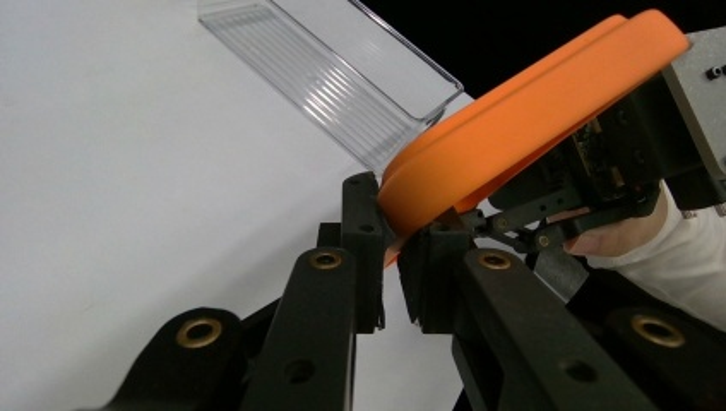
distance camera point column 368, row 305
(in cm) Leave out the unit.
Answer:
8.4
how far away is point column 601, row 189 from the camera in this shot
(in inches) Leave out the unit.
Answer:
7.1
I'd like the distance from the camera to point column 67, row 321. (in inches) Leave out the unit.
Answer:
7.6
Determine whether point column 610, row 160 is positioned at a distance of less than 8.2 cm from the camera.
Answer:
No.
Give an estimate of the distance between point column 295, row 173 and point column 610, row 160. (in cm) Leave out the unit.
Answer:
22.0
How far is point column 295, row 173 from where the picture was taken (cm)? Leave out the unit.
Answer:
31.0
